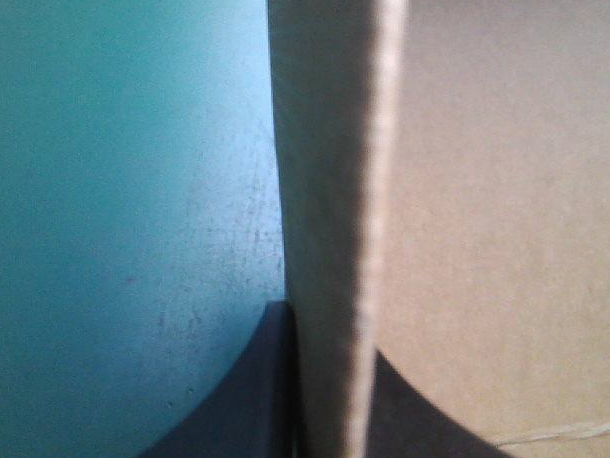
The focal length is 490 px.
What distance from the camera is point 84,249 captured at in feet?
1.06

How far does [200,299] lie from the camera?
12.94 inches

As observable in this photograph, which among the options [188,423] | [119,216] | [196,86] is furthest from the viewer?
[196,86]

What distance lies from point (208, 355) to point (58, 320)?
93 millimetres

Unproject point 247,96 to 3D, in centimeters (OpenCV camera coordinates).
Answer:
(-4.6, -10.6, 39.1)

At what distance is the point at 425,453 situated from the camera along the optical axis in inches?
2.43

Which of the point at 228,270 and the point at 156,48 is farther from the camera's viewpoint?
the point at 156,48

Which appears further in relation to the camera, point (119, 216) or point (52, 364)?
point (119, 216)

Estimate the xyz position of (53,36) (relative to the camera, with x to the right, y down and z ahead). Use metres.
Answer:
(-0.191, -0.147, 0.374)

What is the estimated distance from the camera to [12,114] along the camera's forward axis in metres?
0.35

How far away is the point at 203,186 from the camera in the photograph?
35.6 centimetres

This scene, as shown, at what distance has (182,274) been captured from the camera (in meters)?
0.33

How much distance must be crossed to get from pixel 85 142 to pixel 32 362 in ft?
0.49

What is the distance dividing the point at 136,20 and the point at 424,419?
0.41m

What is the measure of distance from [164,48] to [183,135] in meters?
0.08

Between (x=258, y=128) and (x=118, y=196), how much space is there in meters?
0.12

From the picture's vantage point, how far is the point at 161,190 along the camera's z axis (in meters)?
0.35

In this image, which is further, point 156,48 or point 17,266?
point 156,48

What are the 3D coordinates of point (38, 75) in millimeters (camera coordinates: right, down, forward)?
(-194, -112, 360)

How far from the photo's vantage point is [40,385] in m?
0.29

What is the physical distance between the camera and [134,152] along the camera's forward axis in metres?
0.35

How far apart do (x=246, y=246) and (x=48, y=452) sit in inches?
6.46

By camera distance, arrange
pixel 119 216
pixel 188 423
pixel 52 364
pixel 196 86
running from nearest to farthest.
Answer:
pixel 188 423, pixel 52 364, pixel 119 216, pixel 196 86
